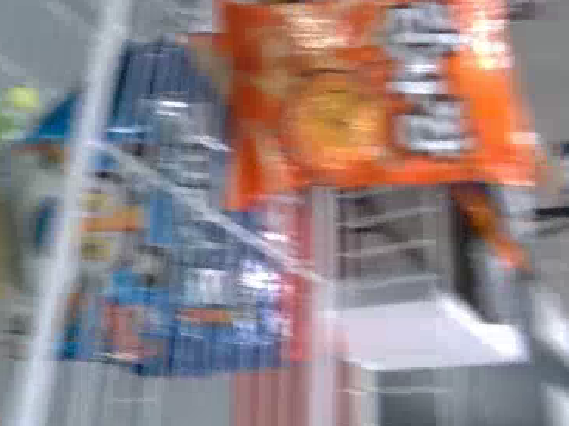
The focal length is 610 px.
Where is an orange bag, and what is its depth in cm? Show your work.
Location: (375, 89)
Edge pixels: (230, 103), (515, 90)
Apparent span = √((515 - 230)² + (103 - 90)²) = 285 px
Physical span ≈ 21.4 cm
Depth = focal length × physical span / apparent span = 610 × 21.4 / 285 = 45.8 cm
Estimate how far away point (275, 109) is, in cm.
42.8
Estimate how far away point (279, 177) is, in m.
0.425
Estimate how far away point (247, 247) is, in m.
0.478
